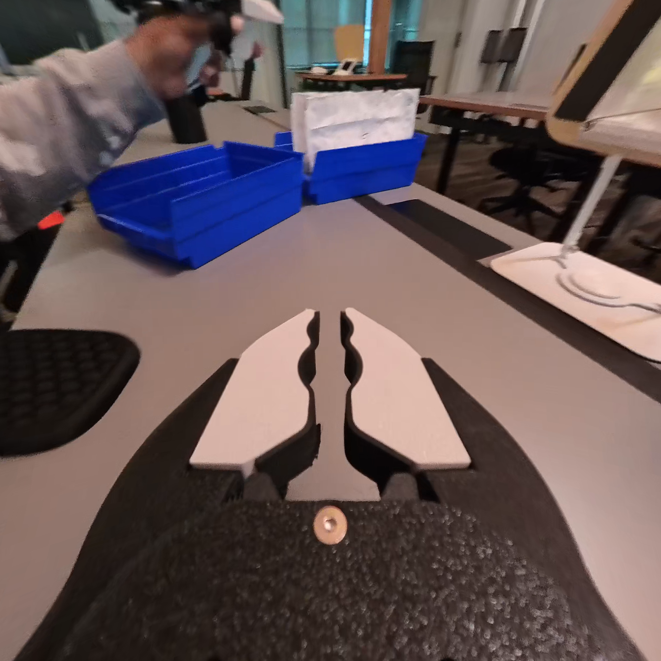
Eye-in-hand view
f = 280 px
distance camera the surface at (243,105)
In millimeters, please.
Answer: 1344 mm
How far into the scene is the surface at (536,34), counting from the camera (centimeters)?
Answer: 354.9 cm
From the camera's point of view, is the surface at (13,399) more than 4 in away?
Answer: yes
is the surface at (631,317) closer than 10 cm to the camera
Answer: no
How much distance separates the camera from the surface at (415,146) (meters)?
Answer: 0.609 m
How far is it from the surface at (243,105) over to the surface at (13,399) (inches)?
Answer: 63.3 in
